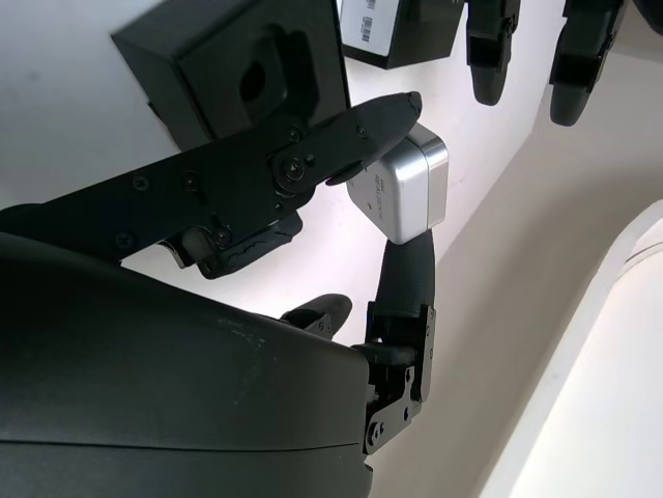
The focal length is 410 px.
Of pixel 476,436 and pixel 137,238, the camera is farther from pixel 476,436.
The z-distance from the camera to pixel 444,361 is 107.5 centimeters.
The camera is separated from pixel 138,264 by 21.3 centimeters.
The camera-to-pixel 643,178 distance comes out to 119.0 centimeters.
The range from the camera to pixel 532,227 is 120.4 centimeters.
